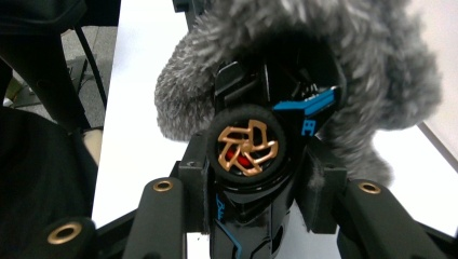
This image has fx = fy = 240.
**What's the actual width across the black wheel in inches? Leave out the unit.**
1.0

